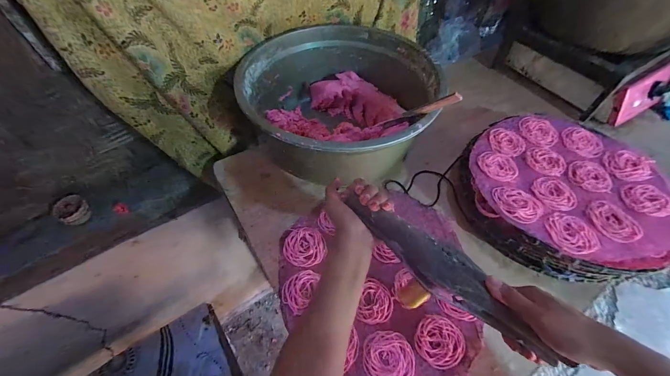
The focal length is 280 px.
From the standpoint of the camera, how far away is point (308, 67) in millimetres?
747

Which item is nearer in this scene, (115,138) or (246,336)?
(115,138)

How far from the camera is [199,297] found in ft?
3.62

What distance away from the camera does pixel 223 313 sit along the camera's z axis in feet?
4.26

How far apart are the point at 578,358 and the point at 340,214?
297 mm

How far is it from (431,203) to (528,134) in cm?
26.1

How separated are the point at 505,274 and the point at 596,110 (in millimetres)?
574

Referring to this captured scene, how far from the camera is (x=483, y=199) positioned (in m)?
0.53

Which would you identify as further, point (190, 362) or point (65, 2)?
point (190, 362)

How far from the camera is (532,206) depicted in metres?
0.50

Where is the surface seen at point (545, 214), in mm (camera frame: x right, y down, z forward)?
(364, 47, 490)

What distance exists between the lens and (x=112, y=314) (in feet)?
3.00

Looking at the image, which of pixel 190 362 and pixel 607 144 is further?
pixel 190 362

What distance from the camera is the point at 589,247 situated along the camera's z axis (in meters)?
0.45

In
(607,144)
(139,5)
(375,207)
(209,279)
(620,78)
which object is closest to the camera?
(375,207)

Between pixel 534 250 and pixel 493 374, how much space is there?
21.0 cm

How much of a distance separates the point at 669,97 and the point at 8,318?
1.86 m

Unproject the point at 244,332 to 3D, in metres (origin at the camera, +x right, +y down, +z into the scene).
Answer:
(-0.421, 0.676, 1.323)

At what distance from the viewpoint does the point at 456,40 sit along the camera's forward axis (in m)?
0.94

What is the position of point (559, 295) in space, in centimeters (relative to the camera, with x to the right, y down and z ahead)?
(39.9, 19.2, 50.4)

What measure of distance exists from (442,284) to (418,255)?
0.04m

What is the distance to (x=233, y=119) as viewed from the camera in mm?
665

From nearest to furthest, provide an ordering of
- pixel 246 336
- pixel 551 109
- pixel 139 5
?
pixel 139 5, pixel 551 109, pixel 246 336
